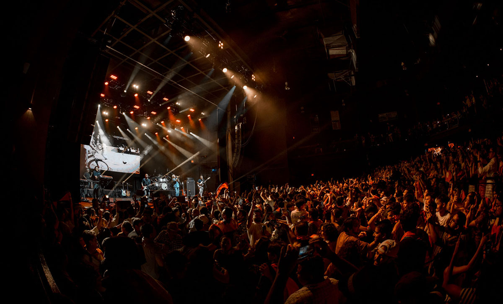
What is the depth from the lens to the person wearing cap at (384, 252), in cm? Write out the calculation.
Edge pixels: (386, 239), (386, 262)
True span across the view ≈ 22.3 cm
Apparent span = 262 - 239 = 23 px
Focal length ≈ 250 px
Distance from the camera = focal length * true span / apparent span = 250 * 22.3 / 23 = 242.4 cm
